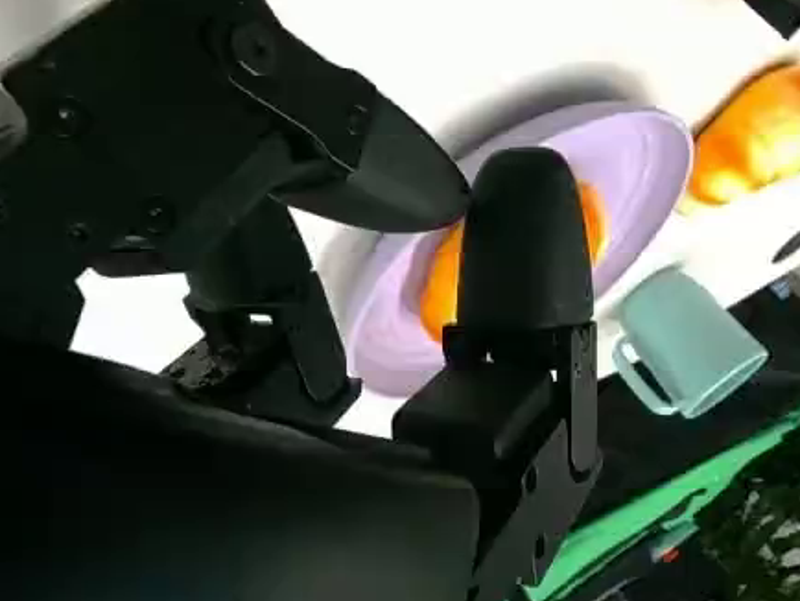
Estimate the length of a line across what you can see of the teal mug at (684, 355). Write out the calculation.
True span ≈ 10.5 cm
Endpoints: (627, 298), (725, 396)
Apparent span = √((725 − 627)² + (396 − 298)²) = 139 px
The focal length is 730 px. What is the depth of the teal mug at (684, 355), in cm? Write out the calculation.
Distance = focal length × true span ÷ apparent span = 730 × 10.5 ÷ 139 = 55.1 cm
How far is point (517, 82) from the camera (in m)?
0.270
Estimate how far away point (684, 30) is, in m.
0.308
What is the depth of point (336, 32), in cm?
20.5
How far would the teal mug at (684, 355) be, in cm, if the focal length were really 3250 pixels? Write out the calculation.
Distance = focal length × true span ÷ apparent span = 3250 × 10.5 ÷ 139 = 245.5 cm
